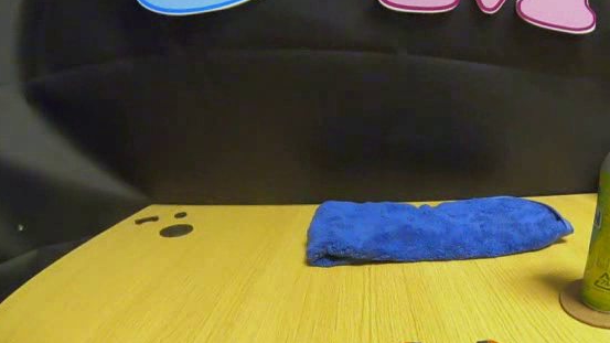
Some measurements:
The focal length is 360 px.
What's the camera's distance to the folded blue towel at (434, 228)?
0.414 metres

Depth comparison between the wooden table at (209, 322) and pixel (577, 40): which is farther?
pixel (577, 40)

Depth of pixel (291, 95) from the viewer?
0.536 metres

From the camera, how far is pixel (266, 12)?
0.487 metres

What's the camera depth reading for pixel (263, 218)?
0.590 metres

